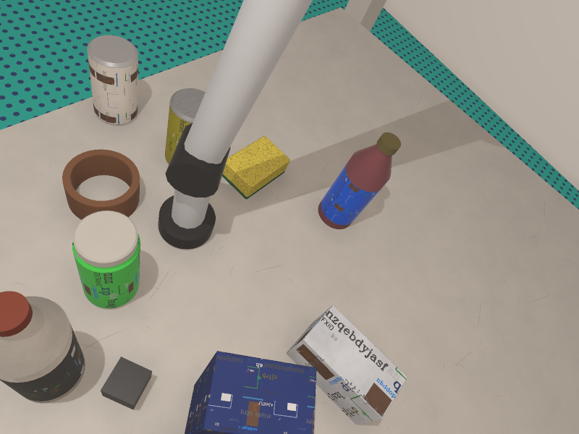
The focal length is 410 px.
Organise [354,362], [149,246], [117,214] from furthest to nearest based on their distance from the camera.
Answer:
[149,246]
[354,362]
[117,214]

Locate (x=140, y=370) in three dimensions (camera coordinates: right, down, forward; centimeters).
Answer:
(-16.4, 17.0, 45.1)

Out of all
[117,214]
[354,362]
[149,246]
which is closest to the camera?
[117,214]

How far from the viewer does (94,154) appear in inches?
22.05

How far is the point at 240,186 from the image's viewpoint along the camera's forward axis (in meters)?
0.65

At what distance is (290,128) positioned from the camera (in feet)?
2.54

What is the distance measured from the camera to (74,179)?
1.834ft

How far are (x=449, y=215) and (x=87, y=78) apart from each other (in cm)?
177.4

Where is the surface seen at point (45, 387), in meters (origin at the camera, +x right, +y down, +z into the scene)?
(-0.227, 0.159, 0.380)

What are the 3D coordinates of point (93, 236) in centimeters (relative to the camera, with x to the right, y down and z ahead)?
(-19.7, 2.0, 41.0)

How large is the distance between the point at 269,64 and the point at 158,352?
365 millimetres

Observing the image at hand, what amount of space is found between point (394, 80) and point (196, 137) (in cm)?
69.1

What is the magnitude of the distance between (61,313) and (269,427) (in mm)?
204

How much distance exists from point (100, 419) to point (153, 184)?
32.3cm

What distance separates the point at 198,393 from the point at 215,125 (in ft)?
0.90

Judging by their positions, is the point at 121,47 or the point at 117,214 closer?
the point at 117,214

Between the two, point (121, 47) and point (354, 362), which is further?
point (121, 47)

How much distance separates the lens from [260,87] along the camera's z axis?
0.36 metres

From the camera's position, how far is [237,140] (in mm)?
718

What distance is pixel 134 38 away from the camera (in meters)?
2.11

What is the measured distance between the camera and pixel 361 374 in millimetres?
492

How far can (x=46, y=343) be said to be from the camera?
32.9cm
